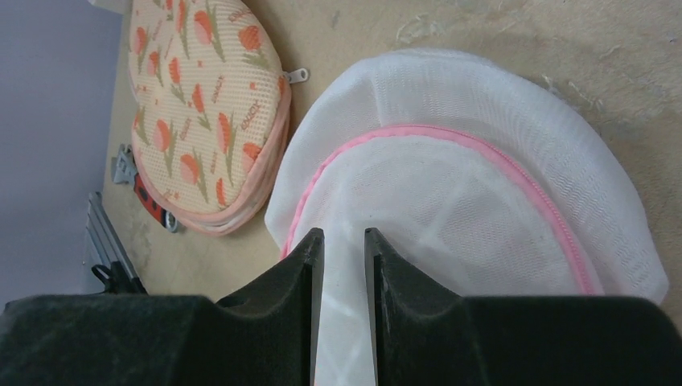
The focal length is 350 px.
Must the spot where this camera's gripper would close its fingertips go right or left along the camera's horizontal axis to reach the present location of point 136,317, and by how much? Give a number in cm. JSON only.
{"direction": "left", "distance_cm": 1.9}

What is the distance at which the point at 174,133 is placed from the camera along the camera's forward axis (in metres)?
0.302

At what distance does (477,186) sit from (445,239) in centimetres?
2.4

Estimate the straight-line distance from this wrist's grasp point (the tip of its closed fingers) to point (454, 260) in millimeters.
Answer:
46

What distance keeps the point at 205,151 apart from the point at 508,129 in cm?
23.3

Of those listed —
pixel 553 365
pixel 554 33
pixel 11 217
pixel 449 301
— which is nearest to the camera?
pixel 553 365

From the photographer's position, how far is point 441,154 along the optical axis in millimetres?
131

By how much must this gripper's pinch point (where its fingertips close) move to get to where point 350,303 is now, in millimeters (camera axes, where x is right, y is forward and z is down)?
(3, 3, 31)

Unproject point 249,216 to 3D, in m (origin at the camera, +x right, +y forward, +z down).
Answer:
(-0.072, 0.258, 0.013)

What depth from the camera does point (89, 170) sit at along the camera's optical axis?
2.031 ft

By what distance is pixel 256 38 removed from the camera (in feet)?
0.760

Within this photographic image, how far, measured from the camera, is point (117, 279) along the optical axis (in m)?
0.505

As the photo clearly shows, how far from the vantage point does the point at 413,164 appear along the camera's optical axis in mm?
139

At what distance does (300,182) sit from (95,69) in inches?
22.38

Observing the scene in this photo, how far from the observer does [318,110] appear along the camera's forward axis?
0.170 m

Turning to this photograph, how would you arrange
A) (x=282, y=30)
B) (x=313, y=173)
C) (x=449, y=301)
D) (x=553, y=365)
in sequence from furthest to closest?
(x=282, y=30)
(x=313, y=173)
(x=449, y=301)
(x=553, y=365)

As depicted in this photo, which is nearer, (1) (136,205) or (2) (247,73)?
(2) (247,73)

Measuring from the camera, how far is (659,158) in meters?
0.115

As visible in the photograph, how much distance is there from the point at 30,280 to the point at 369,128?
79.0 cm

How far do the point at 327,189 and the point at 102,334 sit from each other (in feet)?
0.451

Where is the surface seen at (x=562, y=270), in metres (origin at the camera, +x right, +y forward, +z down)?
(0.070, 0.113, 0.023)

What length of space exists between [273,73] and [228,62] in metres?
0.041

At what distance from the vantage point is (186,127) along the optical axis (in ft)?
0.962

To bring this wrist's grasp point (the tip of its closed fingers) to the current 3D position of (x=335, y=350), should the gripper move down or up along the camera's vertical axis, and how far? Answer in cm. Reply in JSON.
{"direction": "down", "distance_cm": 5.5}

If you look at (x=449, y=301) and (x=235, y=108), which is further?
(x=235, y=108)

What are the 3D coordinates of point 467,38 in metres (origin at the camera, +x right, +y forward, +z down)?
(0.055, 0.159, -0.074)

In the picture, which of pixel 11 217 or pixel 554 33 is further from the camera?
pixel 11 217
